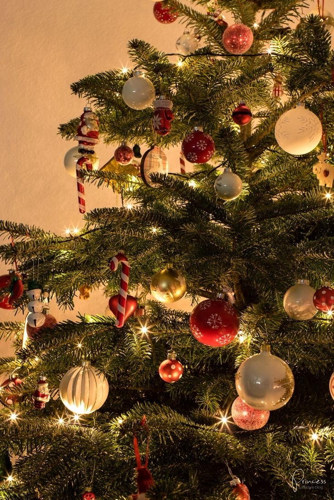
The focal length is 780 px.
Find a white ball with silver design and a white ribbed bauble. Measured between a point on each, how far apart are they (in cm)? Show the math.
White ball with silver design: pixel (298, 130), depth ≈ 125.9 cm
White ribbed bauble: pixel (83, 389), depth ≈ 125.7 cm
Offset in the image plane ≈ 54.4 cm
Depth offset = 125.9 − 125.7 = 0.2 cm
Straight-line distance = √(offset in the image plane² + depth offset²) = √(54.4² + 0.2²) = 54.4 cm
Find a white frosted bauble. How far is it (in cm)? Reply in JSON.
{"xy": [265, 381], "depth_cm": 115.3}
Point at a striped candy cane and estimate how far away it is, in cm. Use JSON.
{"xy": [122, 285], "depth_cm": 128.7}
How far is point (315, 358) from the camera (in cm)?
130.2
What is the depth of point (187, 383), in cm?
140.0
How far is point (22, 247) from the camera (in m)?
1.243
